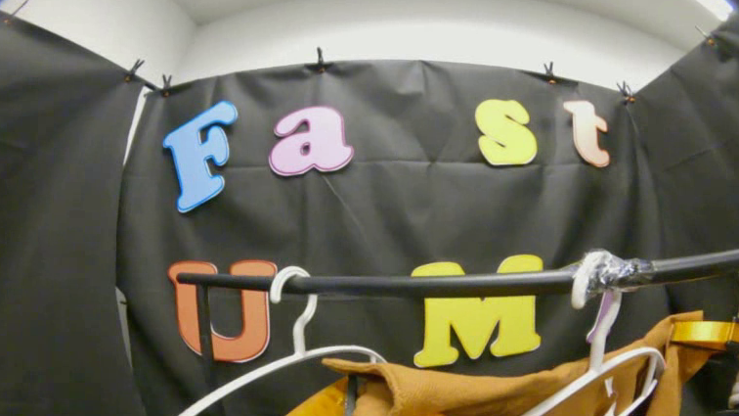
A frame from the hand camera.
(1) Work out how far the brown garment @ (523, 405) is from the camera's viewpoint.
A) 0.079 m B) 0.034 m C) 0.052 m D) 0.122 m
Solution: D
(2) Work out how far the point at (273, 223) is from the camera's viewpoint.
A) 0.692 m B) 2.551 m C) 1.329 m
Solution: A
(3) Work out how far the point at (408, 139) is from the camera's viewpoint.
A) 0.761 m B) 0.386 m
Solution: A
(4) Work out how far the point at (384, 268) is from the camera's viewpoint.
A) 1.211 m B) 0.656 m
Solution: B
